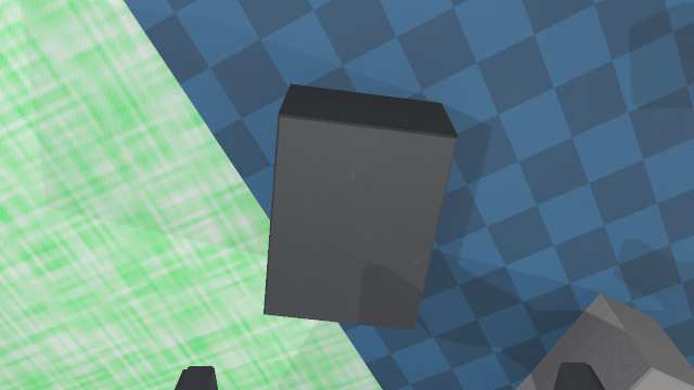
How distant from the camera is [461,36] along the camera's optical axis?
226 millimetres

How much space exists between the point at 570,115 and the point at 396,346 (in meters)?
0.149

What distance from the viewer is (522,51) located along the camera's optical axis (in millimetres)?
229

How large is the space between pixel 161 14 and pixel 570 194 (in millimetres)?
199

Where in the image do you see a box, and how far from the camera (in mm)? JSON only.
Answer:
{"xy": [355, 205], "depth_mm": 211}

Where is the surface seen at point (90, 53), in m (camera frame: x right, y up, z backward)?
(-0.109, 0.060, -0.232)

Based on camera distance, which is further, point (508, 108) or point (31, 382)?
point (31, 382)

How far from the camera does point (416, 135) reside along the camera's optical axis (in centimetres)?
19.9

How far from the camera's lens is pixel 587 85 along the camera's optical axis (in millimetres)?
234

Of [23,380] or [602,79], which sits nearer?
[602,79]

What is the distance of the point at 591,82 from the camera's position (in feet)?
0.768

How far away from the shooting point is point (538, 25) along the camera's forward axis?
0.735 feet

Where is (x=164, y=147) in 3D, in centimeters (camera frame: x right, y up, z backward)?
(-8.4, 2.2, -25.0)

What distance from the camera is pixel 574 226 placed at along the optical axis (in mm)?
265

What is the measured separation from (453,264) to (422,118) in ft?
0.304

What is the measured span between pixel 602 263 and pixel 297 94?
0.174 meters

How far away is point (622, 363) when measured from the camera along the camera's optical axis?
248mm

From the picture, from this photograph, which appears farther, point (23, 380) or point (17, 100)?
point (23, 380)
